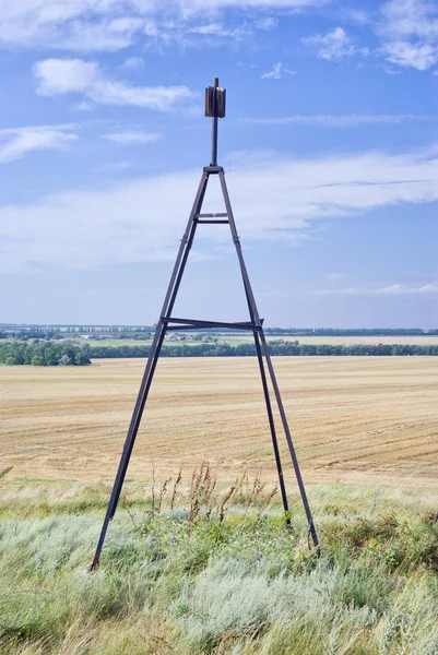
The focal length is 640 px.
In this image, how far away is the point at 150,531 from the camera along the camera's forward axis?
18.5 feet

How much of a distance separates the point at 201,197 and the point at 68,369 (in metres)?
45.8

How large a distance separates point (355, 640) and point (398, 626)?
33 cm

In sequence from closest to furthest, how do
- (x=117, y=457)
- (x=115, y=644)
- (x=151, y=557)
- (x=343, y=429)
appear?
(x=115, y=644)
(x=151, y=557)
(x=117, y=457)
(x=343, y=429)

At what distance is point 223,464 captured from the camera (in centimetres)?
1688

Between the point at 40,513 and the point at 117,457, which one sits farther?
the point at 117,457

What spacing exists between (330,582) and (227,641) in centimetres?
109

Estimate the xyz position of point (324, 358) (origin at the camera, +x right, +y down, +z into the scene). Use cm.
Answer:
(1111, 326, 6725)

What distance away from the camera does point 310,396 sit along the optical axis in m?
34.1

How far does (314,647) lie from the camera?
147 inches

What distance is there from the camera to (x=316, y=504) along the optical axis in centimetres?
856

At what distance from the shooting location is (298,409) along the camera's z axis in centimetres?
2895

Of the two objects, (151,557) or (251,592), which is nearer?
(251,592)

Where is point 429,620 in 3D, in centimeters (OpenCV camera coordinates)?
(127, 177, 387)

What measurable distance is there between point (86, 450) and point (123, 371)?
29.8 m

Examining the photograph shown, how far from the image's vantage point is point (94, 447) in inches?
788

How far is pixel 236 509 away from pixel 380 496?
3.42 m

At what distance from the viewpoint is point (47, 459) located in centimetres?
1788

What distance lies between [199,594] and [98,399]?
93.1 feet

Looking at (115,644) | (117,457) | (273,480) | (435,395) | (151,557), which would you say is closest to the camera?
(115,644)

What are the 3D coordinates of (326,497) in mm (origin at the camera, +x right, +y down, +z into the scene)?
(1602, 2542, 9602)

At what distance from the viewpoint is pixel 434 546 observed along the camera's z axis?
5.66m

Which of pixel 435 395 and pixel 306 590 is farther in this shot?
pixel 435 395
